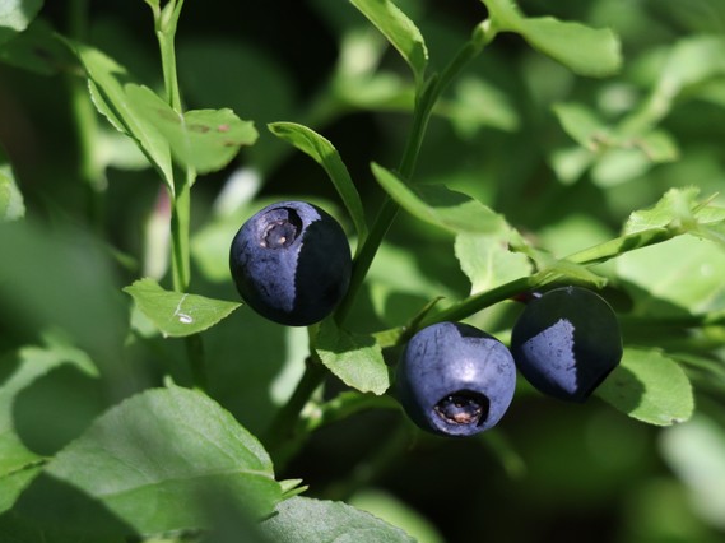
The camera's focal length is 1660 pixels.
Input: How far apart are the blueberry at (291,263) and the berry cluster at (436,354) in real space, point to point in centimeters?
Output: 1.2
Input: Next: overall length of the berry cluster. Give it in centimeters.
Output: 2.7
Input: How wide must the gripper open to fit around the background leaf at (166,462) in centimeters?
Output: 1.0
